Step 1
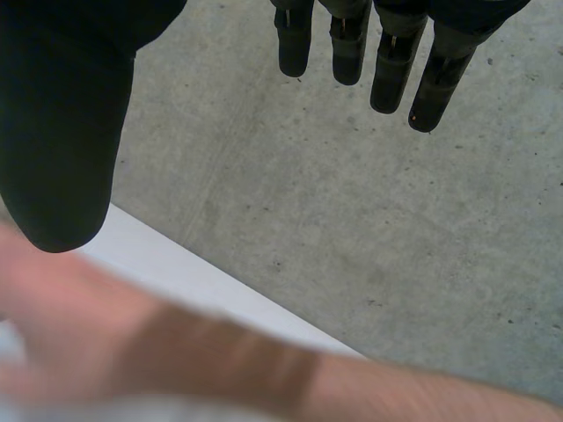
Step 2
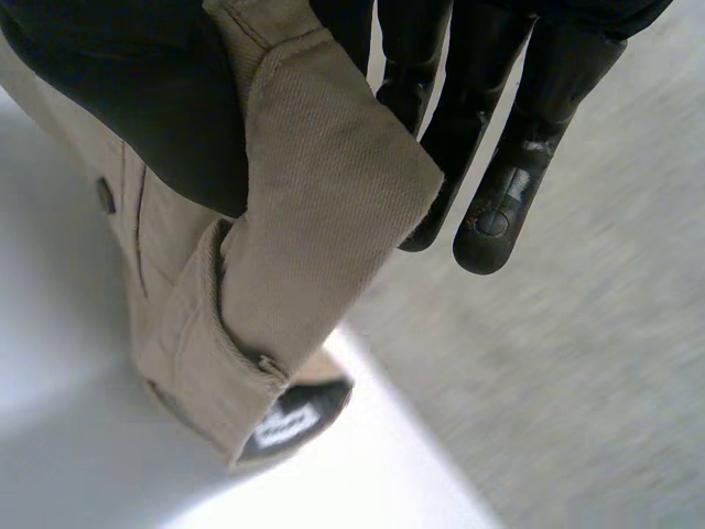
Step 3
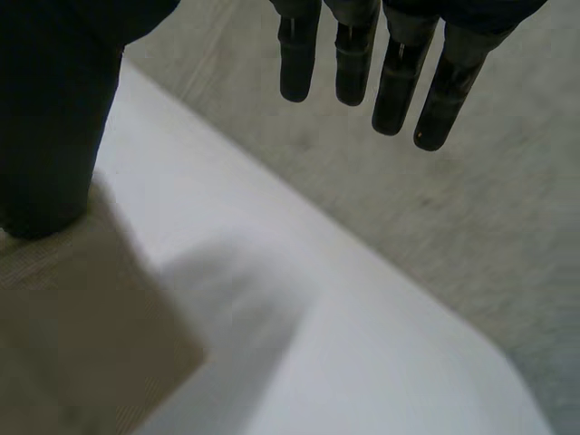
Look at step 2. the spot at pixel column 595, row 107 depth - 560 mm
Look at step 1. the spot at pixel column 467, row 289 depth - 654 mm
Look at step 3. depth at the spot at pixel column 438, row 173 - 514 mm
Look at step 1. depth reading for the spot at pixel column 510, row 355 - 651 mm
